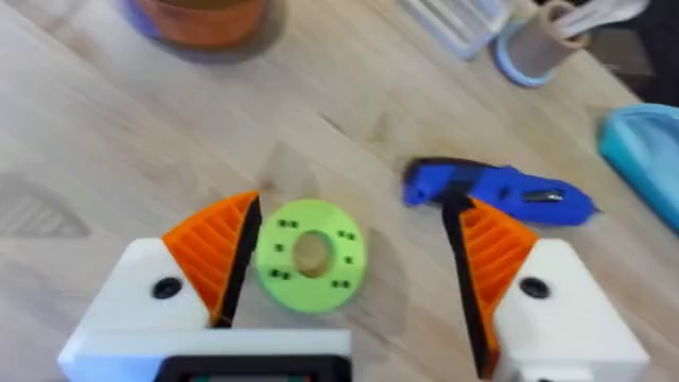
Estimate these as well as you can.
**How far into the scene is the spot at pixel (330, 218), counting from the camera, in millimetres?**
316 millimetres

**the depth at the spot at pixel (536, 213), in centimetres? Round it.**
37 centimetres

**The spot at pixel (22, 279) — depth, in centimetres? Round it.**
26 centimetres

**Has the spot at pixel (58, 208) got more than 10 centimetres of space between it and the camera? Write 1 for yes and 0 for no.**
1

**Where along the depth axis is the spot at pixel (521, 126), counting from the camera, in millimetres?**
434 millimetres

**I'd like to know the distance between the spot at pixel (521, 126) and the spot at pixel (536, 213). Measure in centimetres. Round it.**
11 centimetres

